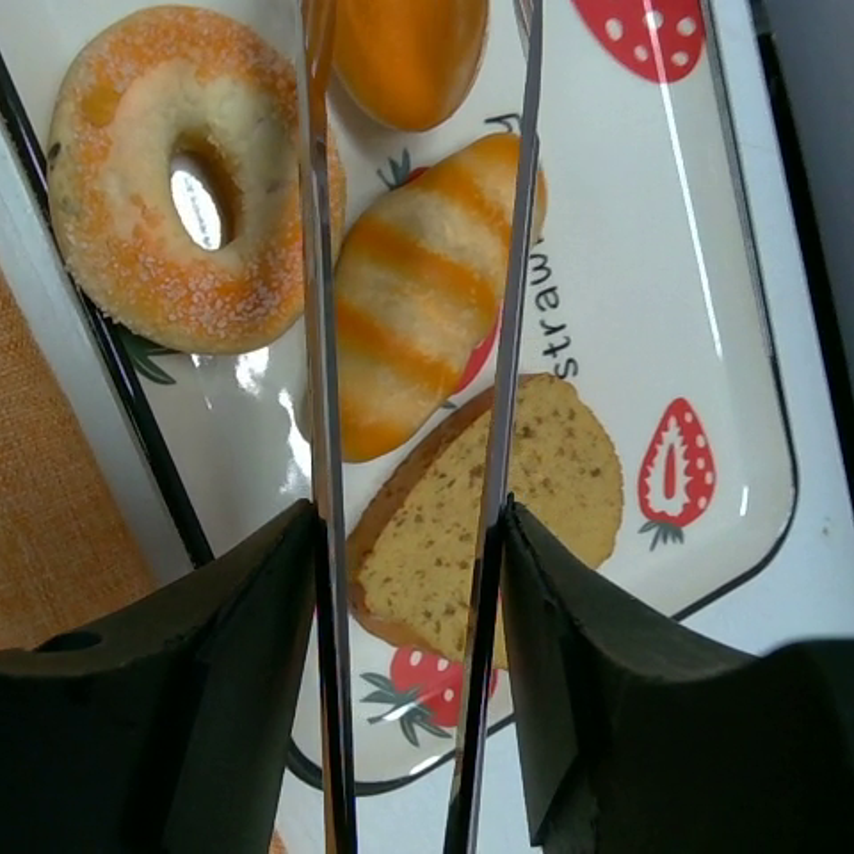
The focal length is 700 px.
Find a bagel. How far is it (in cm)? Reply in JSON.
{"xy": [175, 80], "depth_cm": 18.5}
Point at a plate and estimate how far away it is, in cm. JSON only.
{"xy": [644, 312], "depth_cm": 30.3}
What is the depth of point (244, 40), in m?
0.19
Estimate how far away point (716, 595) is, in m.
0.32
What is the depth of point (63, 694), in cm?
4.7
